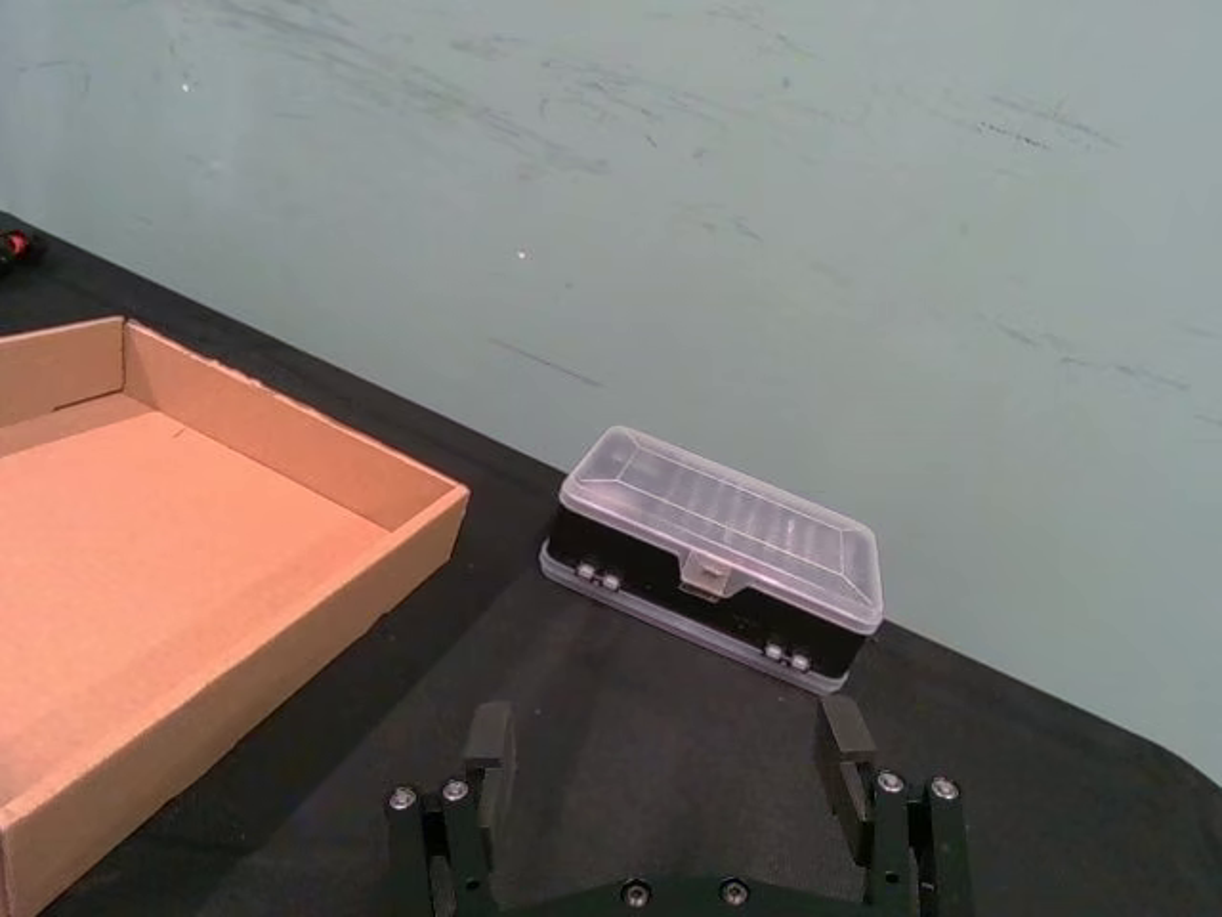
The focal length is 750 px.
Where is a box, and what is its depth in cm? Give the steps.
Location: (757, 574)
Endpoints: (562, 491), (878, 625)
Apparent span = √((878 - 562)² + (625 - 491)²) = 343 px
True span ≈ 15.1 cm
Distance from the camera = focal length · true span / apparent span = 750 · 15.1 / 343 = 33.0 cm
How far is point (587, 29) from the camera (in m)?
0.615
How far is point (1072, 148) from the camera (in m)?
0.530
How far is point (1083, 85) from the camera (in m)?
0.515
